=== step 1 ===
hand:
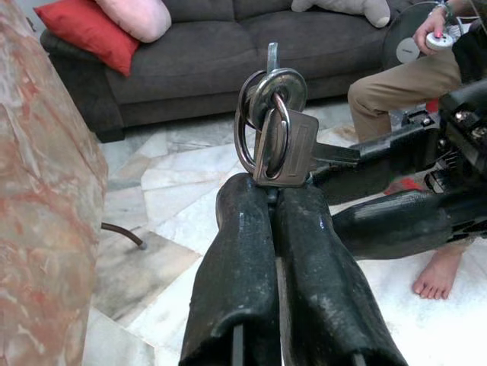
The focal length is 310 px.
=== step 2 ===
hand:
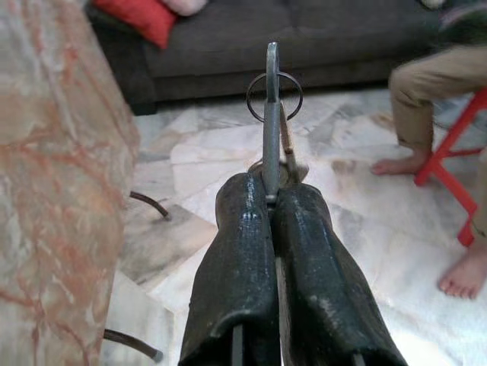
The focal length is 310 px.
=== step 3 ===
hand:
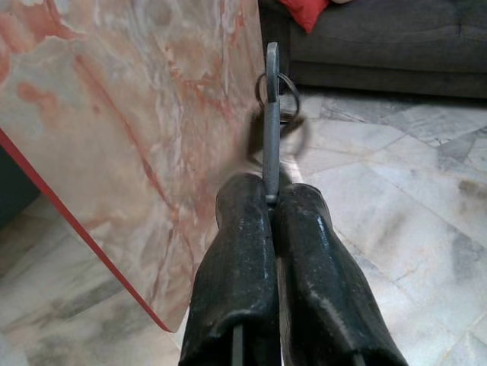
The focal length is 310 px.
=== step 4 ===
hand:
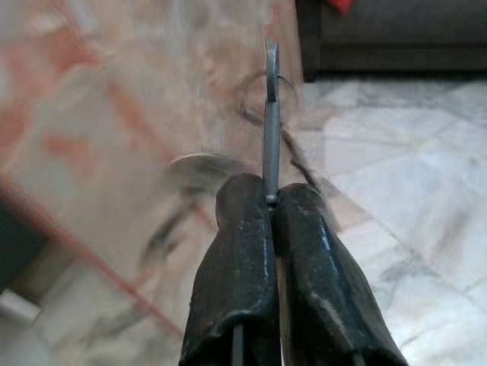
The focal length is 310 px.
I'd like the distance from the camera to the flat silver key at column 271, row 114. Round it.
Approx. 0.10m.
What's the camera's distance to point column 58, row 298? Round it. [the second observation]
Approx. 0.52m.
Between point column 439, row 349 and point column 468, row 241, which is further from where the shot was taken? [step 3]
Point column 468, row 241.
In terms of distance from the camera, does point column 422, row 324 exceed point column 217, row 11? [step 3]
Yes.
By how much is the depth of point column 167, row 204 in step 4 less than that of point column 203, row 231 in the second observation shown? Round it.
0.70m.
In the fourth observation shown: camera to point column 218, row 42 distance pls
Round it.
Approx. 0.45m.
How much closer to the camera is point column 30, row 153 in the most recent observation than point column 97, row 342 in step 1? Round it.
0.64m.
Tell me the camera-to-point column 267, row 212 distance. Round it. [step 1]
Approx. 0.08m.
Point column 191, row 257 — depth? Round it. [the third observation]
Approx. 0.66m.
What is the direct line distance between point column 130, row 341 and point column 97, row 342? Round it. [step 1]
Approx. 0.09m.
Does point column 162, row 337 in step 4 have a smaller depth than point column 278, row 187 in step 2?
No.
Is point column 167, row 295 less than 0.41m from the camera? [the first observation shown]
No.
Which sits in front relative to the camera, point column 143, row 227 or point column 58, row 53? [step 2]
Point column 58, row 53.
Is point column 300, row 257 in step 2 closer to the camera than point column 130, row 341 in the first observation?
Yes.
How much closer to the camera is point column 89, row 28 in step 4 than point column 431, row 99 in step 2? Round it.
0.68m.
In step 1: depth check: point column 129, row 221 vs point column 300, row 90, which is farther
Point column 129, row 221.
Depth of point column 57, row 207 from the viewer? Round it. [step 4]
Approx. 0.23m.
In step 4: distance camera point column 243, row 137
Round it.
Approx. 0.55m.
